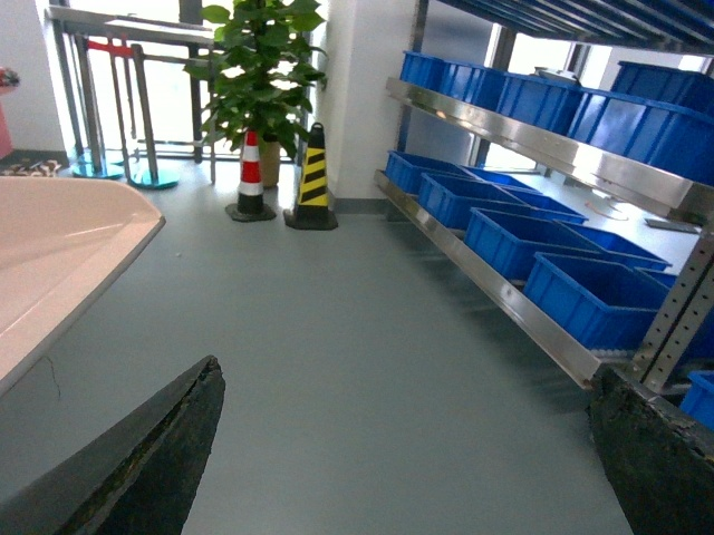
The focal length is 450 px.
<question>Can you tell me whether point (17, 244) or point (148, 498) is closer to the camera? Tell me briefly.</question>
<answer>Going with point (148, 498).</answer>
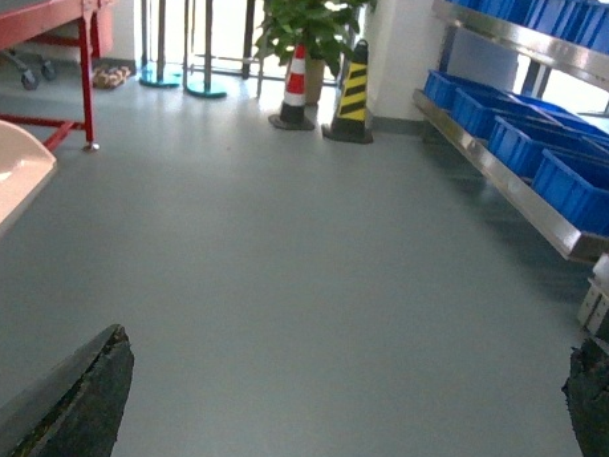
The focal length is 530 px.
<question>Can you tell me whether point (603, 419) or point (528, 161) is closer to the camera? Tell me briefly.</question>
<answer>Going with point (603, 419).</answer>
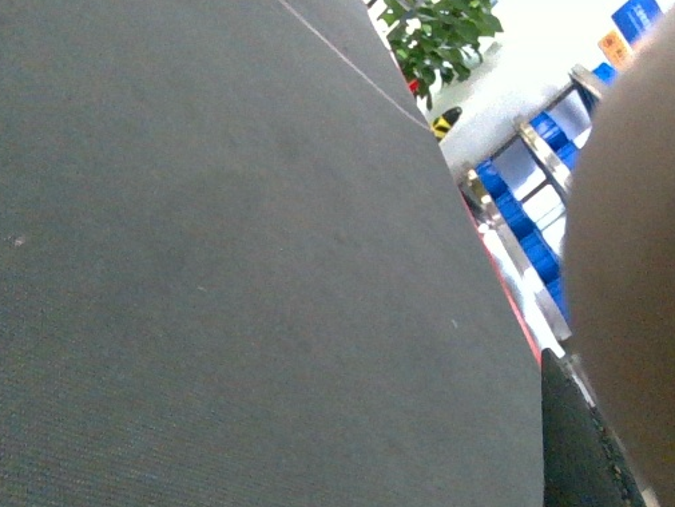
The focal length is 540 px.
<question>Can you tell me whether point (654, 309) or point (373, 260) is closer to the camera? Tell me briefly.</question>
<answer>Going with point (654, 309).</answer>
